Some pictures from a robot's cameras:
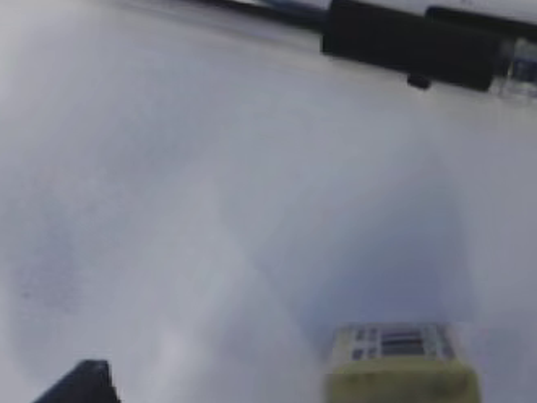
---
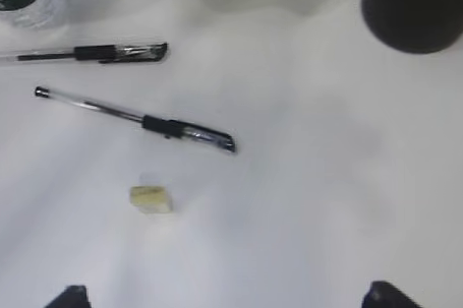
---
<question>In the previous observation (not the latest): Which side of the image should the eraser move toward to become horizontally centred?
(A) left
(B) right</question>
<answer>(A) left</answer>
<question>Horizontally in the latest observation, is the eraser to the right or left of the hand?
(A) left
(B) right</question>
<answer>(A) left</answer>
